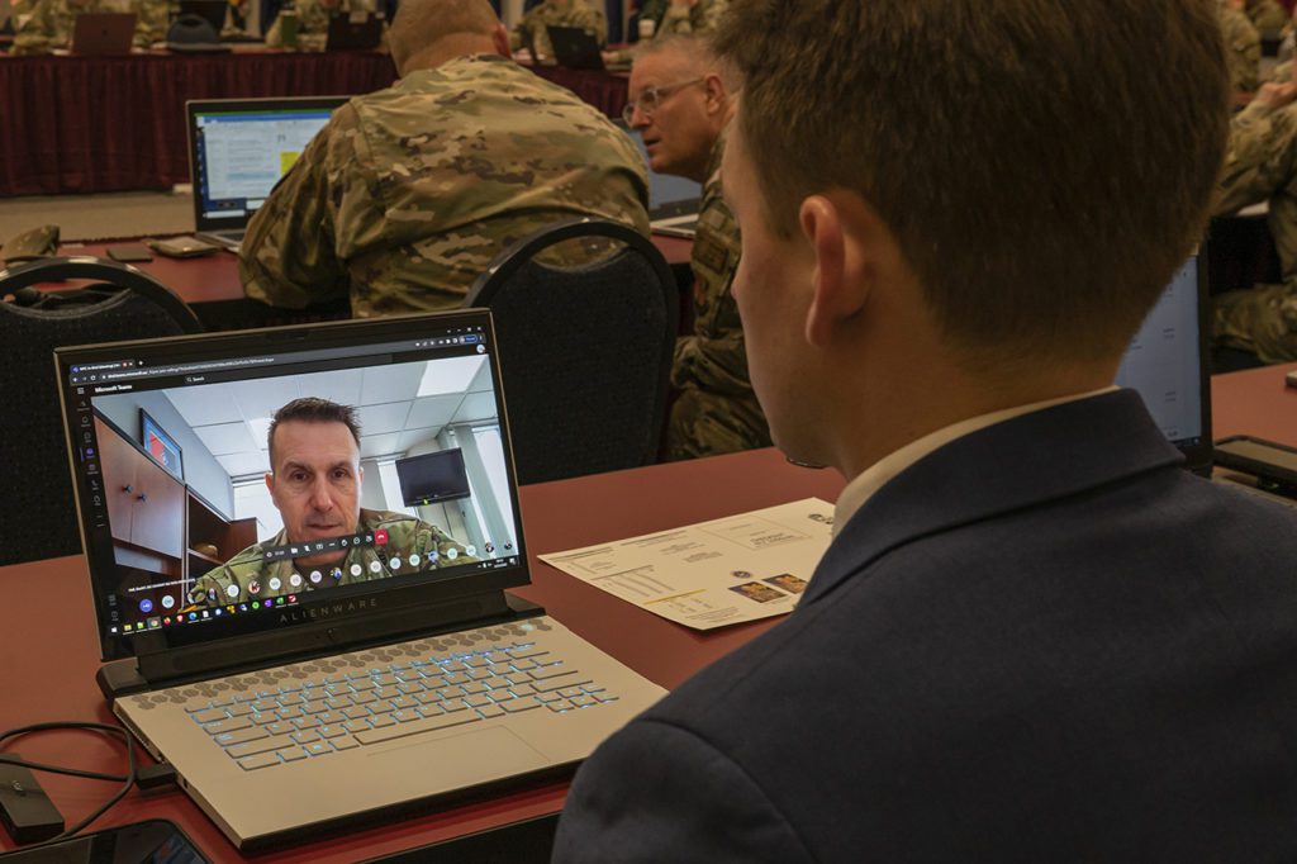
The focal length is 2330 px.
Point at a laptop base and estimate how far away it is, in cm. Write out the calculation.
Pixel: (157, 669)
Edges: (95, 682), (542, 607)
Size in pixels = sqrt((542 - 95)^2 + (682 - 607)^2) = 453 px
True size: about 31.9 cm
Depth = focal length * true size / size in pixels = 2330 * 31.9 / 453 = 164.1 cm
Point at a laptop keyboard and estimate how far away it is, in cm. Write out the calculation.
Pixel: (381, 699)
Edges: (156, 699), (588, 677)
Size in pixels = sqrt((588 - 156)^2 + (699 - 677)^2) = 433 px
True size: about 30.1 cm
Depth = focal length * true size / size in pixels = 2330 * 30.1 / 433 = 162.0 cm
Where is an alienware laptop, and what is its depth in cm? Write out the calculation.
Pixel: (326, 601)
Edges: (113, 346), (512, 782)
Size in pixels = sqrt((512 - 113)^2 + (782 - 346)^2) = 591 px
True size: about 42.1 cm
Depth = focal length * true size / size in pixels = 2330 * 42.1 / 591 = 166.0 cm
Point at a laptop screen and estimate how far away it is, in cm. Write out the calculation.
Pixel: (318, 490)
Edges: (81, 502), (508, 447)
Size in pixels = sqrt((508 - 81)^2 + (502 - 447)^2) = 431 px
True size: about 31.2 cm
Depth = focal length * true size / size in pixels = 2330 * 31.2 / 431 = 168.7 cm
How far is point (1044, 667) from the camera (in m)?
1.09
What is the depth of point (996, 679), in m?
1.08
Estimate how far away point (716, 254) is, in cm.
294.9
